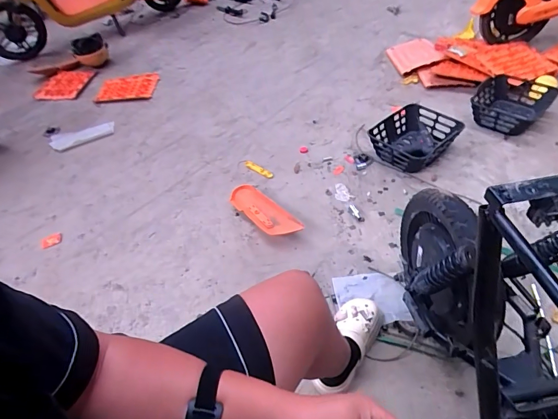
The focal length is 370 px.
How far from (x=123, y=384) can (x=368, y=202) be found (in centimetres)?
120.4

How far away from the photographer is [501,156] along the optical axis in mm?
1571

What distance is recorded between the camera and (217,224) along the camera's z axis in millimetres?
1416

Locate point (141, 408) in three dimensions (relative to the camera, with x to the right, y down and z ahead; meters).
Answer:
(-0.145, 0.210, 0.394)

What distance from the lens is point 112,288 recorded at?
4.101 feet

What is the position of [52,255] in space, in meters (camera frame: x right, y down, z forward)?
(-0.833, 0.170, 1.373)

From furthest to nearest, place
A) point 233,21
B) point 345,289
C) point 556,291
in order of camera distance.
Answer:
point 233,21 > point 345,289 > point 556,291

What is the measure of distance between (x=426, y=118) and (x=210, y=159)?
1003 millimetres

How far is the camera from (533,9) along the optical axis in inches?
84.85

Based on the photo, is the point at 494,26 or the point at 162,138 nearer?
the point at 162,138

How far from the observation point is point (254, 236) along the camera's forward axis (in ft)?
4.454

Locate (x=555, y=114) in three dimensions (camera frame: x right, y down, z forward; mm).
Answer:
(1258, -434, 1697)

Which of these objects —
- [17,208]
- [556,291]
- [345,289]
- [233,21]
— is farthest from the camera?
[233,21]

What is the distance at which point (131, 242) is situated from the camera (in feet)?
4.511

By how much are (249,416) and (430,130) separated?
1.593 meters

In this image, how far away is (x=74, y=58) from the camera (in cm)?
219.4

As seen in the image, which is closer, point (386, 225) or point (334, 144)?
point (386, 225)

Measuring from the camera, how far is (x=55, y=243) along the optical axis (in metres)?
1.407

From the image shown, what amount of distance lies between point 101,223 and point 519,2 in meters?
2.516

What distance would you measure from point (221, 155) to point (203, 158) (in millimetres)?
81

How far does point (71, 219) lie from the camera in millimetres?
1487

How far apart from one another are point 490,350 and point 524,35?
2.371m
